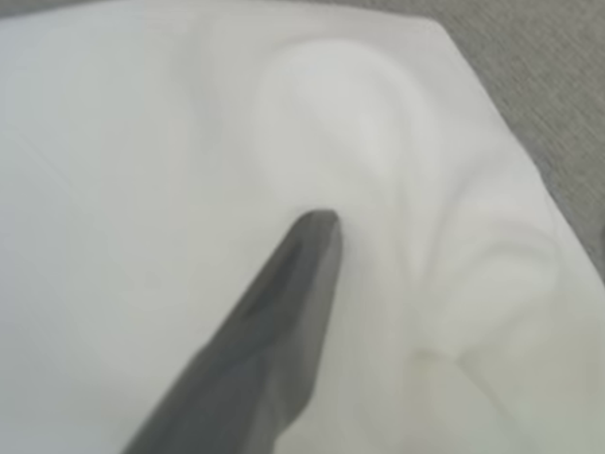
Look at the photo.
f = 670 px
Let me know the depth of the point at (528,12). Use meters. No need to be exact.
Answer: approximately 0.21 m
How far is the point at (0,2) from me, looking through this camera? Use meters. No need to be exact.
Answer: approximately 0.25 m
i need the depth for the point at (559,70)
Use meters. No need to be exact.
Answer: approximately 0.20 m
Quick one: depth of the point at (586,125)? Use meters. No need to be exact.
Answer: approximately 0.19 m
